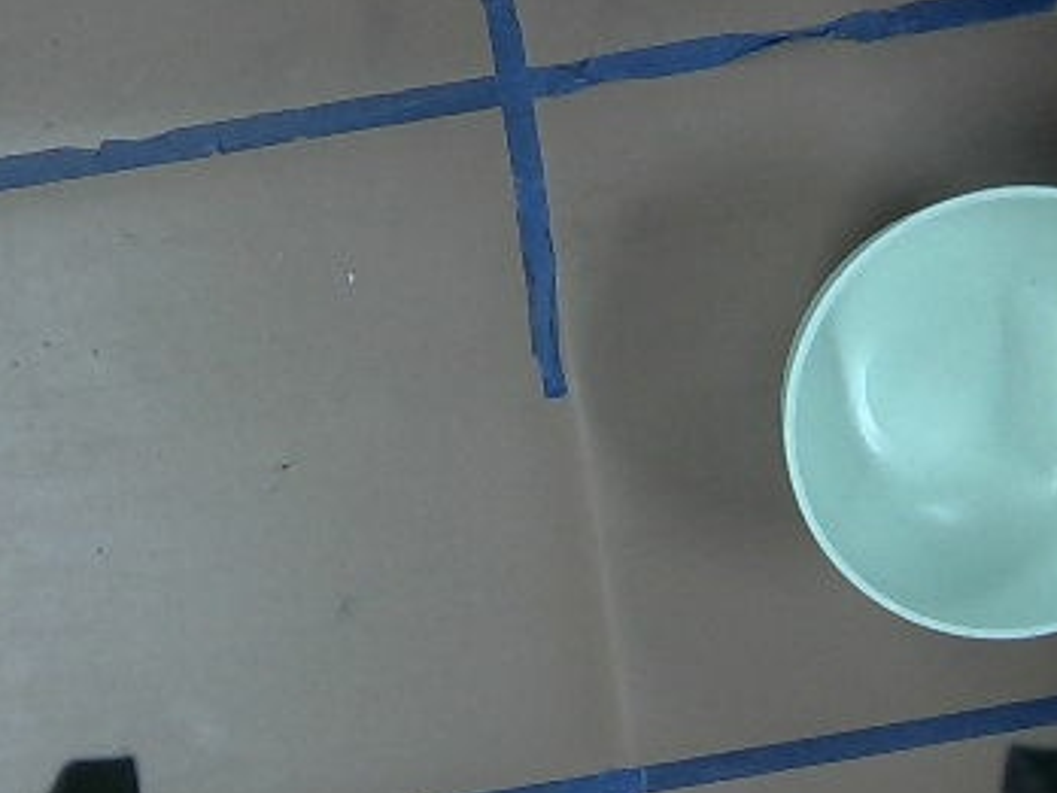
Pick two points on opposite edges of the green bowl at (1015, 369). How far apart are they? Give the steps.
True size ≈ 13.5 cm
Edge pixels: (1012, 189), (1012, 636)
Size in pixels = 636 − 189 = 447 px
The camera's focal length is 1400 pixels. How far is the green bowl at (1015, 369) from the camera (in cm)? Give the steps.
Distance from the camera = focal length × true size ÷ size in pixels = 1400 × 13.5 ÷ 447 = 42.3 cm
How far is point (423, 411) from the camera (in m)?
0.459
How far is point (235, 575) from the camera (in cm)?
46.5
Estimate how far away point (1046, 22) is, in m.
0.446
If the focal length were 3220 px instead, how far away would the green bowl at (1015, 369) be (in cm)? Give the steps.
Distance from the camera = focal length × true size ÷ size in pixels = 3220 × 13.5 ÷ 447 = 97.2 cm
